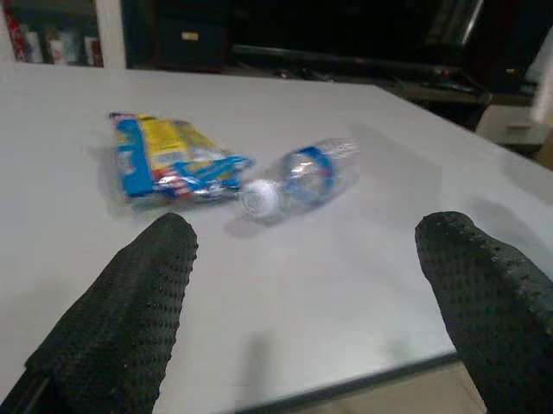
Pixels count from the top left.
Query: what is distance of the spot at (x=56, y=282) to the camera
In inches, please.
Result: 8.7 in
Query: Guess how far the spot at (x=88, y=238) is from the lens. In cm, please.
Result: 26.1 cm
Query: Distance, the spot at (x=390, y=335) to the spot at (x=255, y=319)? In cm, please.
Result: 8.9 cm
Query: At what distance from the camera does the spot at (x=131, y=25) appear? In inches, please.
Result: 45.6 in
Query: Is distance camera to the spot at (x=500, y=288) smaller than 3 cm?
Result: no
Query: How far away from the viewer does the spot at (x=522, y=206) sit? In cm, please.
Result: 42.1 cm
